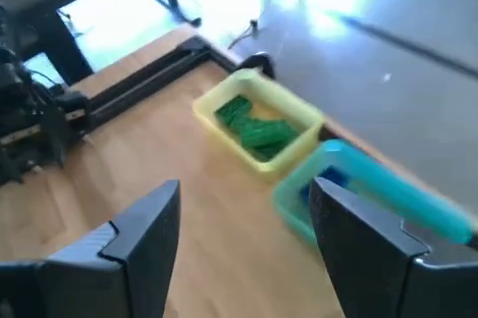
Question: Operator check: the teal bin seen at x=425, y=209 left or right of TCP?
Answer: Right!

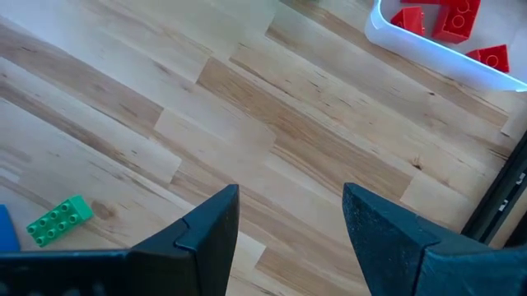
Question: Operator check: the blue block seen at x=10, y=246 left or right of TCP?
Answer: Left!

